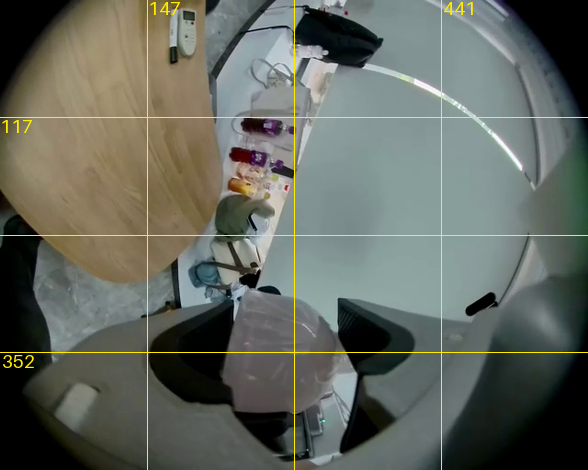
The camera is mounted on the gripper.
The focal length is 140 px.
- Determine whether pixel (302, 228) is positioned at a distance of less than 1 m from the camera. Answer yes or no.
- Yes.
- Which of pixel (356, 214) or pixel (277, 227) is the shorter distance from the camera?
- Pixel (356, 214), I think.
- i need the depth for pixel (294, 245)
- 0.753 m or so.
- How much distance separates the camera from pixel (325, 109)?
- It's about 0.610 m away.
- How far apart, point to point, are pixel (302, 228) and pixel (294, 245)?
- Estimated: 0.105 m.
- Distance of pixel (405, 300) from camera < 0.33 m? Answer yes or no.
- No.
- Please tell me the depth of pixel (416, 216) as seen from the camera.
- Looks like 0.576 m.
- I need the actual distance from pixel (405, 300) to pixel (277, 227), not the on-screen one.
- It's about 0.887 m.
